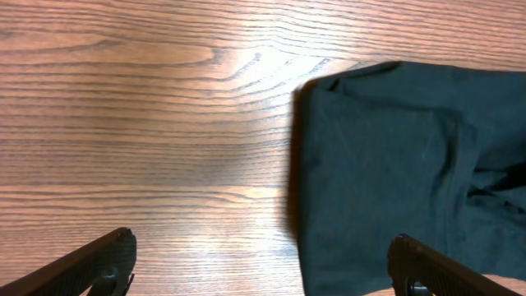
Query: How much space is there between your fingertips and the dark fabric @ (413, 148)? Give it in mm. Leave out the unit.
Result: 206
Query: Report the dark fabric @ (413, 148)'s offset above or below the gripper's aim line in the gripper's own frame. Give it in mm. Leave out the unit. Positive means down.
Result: 35
